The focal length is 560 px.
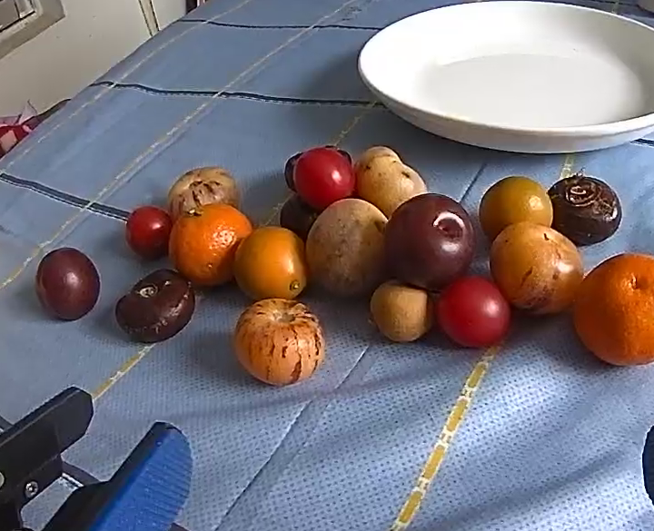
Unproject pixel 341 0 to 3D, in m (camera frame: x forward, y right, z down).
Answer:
(0.653, 0.008, -0.334)

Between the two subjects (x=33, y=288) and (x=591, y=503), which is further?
(x=33, y=288)

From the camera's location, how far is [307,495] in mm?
188

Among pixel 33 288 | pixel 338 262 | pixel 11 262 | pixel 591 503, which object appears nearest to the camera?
pixel 591 503

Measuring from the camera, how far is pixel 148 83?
54.8 cm

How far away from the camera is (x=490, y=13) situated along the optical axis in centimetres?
46.3

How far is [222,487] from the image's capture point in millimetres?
195

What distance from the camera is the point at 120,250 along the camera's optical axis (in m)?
0.346

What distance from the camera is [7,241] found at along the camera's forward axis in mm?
385

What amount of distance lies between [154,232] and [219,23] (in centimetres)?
44.4

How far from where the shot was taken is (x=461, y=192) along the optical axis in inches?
12.45

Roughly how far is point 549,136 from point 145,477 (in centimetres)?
27.3

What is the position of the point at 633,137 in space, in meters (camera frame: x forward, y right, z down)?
(0.292, 0.180, -0.078)

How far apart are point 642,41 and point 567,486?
389 millimetres

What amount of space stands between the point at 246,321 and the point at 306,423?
4.8cm

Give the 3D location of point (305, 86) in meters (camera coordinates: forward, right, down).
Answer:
(0.468, -0.021, -0.154)

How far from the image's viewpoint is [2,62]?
1.196 metres

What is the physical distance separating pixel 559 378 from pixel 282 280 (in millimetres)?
132

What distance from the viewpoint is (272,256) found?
0.263m

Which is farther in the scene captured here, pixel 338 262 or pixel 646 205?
pixel 646 205

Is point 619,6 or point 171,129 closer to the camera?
point 171,129

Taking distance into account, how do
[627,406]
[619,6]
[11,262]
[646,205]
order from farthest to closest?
1. [619,6]
2. [11,262]
3. [646,205]
4. [627,406]

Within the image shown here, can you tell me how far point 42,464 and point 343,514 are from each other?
102 mm
